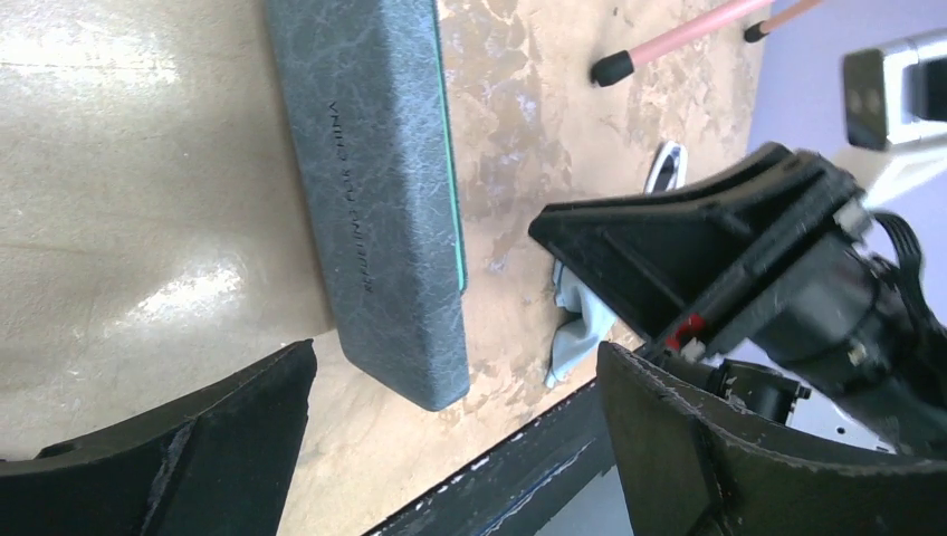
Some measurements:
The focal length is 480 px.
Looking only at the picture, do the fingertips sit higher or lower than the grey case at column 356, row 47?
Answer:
lower
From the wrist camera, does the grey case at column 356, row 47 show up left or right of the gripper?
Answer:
left
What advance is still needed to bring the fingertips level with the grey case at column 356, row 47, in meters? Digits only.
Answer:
0.06
